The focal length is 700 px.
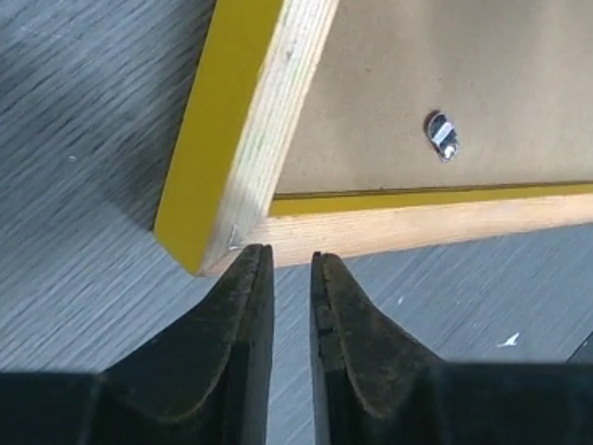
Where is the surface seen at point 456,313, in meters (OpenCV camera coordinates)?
(0.069, 0.039, 0.301)

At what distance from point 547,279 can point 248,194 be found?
244 mm

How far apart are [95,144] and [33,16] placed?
0.099ft

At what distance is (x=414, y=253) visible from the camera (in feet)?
0.825

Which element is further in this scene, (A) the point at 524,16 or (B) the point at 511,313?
(B) the point at 511,313

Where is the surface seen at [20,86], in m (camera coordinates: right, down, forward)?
(-0.050, -0.025, 0.125)

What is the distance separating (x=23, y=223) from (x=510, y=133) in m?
0.161

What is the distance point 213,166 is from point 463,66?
0.089 metres

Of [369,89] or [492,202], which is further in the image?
[492,202]

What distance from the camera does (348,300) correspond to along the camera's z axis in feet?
0.356

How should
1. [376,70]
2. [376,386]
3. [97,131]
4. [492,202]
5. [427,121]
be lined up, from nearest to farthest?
[376,386]
[97,131]
[376,70]
[427,121]
[492,202]

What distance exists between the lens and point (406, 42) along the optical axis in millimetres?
176

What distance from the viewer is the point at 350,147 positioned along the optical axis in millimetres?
181

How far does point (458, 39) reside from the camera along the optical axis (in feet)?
0.623

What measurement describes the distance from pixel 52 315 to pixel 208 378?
9.2cm

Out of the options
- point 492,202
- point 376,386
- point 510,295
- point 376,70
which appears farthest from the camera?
point 510,295

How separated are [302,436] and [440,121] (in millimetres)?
132

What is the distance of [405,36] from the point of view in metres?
0.175

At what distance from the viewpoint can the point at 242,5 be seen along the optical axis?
0.450ft

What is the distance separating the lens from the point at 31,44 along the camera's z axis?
12.2 centimetres

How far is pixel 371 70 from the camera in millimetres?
172

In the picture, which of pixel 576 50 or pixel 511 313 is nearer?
pixel 576 50

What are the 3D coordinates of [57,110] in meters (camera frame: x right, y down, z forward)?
(-0.046, -0.022, 0.132)
